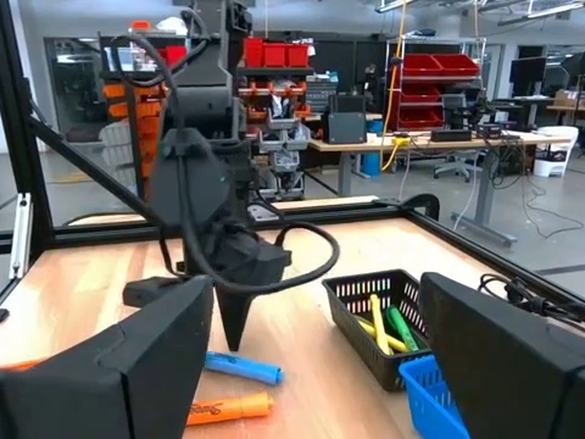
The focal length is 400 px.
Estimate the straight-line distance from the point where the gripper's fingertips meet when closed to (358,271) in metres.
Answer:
0.527

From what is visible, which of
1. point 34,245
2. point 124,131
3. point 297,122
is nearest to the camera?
point 34,245

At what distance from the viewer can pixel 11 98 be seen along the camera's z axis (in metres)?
0.602

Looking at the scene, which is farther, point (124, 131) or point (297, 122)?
point (124, 131)

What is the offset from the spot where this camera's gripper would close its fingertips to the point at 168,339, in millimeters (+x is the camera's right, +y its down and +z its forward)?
(-29, 3, -38)

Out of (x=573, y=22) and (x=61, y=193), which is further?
(x=573, y=22)

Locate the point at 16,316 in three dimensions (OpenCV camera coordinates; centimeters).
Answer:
(-35.6, 12.5, 48.6)

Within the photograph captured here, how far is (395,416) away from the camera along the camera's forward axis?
351 millimetres

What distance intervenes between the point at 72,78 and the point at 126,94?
109.59 inches

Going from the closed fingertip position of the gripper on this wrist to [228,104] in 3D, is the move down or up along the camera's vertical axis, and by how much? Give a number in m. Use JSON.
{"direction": "up", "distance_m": 0.132}

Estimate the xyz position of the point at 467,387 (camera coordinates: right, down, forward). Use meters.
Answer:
(0.037, 0.036, 0.085)

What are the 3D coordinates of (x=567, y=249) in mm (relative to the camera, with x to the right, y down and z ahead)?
(1945, 212, 2850)

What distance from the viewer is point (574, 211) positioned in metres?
3.622

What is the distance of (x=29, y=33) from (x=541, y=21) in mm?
6267

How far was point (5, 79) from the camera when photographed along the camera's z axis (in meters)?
0.593

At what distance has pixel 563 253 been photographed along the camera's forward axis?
2.783m

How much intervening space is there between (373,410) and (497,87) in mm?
5905

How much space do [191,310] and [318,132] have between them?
8.387 ft

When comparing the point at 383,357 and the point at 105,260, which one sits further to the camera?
the point at 105,260

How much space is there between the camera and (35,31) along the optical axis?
4358 millimetres

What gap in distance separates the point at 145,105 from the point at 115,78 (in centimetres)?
24.5

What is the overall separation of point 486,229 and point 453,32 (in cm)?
332.1

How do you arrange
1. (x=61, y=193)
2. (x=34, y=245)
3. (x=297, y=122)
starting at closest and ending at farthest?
(x=34, y=245) < (x=297, y=122) < (x=61, y=193)

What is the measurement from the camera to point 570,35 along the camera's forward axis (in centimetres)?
518.2

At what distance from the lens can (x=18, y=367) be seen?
0.398 m

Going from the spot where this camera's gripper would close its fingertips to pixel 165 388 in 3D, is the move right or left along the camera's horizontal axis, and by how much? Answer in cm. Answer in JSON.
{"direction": "left", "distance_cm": 2.9}

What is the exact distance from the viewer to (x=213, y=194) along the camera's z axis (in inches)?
12.79
